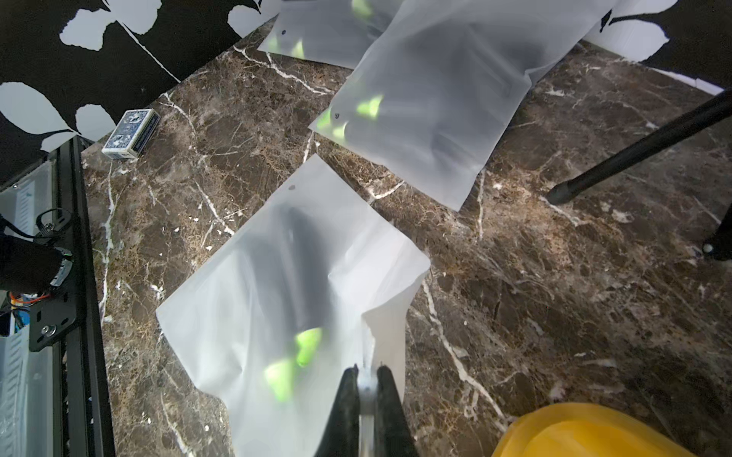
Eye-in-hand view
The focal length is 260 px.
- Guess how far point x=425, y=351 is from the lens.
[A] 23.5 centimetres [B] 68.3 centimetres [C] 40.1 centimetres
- A
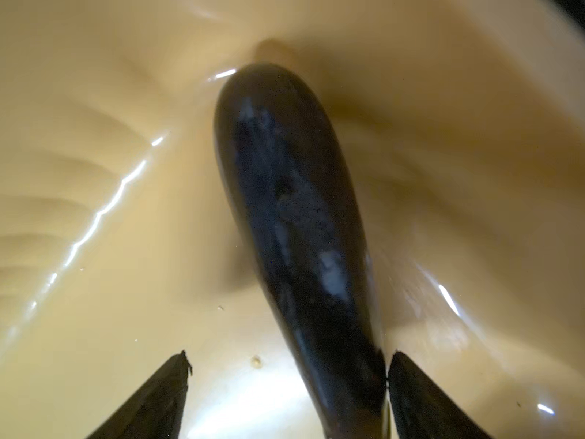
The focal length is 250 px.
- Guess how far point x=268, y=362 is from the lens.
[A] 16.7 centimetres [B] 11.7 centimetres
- B
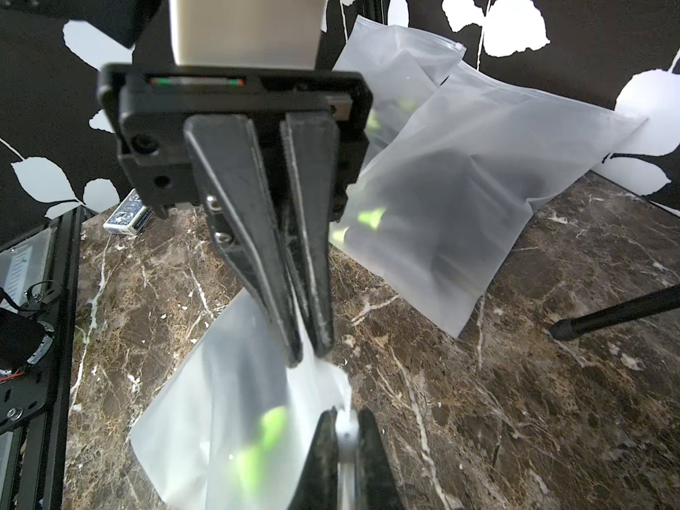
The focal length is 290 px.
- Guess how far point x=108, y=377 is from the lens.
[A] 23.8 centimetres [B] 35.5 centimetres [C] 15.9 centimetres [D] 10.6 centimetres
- B
